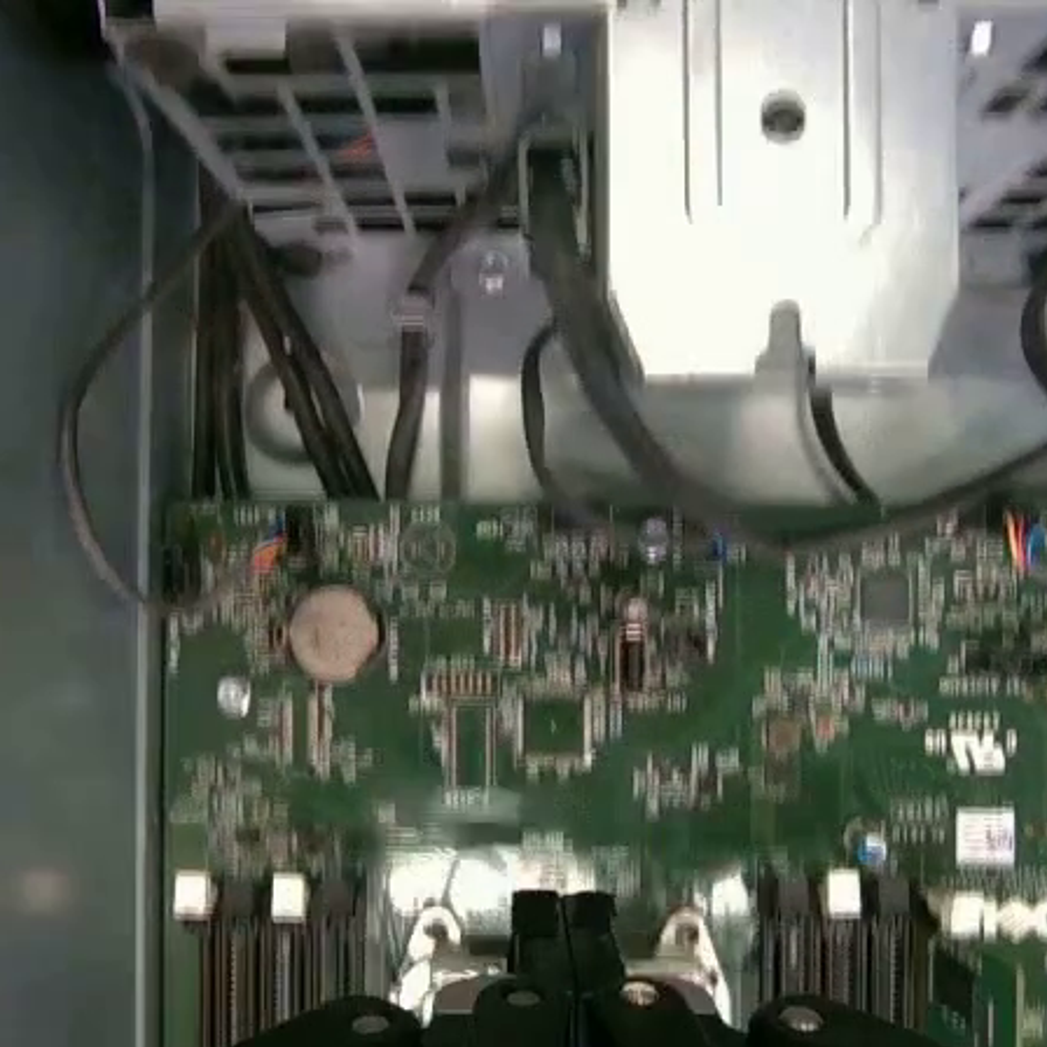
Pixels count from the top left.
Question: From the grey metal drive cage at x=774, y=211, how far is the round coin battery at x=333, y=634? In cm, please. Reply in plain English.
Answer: Going straight from the grey metal drive cage at x=774, y=211 to the round coin battery at x=333, y=634 covers 12.5 cm.

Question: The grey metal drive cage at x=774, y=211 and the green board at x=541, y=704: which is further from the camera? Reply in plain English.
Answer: Of the two, the grey metal drive cage at x=774, y=211 and the green board at x=541, y=704, the farther is the green board.

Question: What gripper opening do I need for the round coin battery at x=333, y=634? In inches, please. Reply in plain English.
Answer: To fit around the round coin battery at x=333, y=634, the fingers should spread 0.8 in.

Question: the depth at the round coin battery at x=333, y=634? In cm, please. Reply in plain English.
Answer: The round coin battery at x=333, y=634 is at a depth of 20.4 cm.

